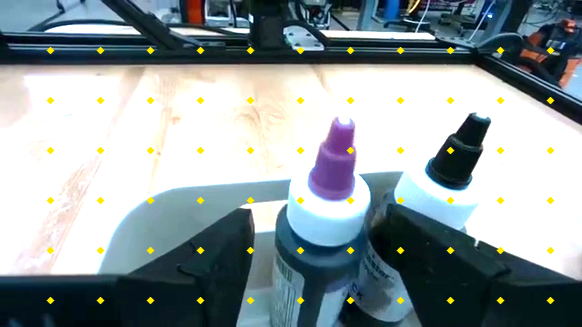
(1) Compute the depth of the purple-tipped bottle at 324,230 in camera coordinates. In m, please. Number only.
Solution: 0.089
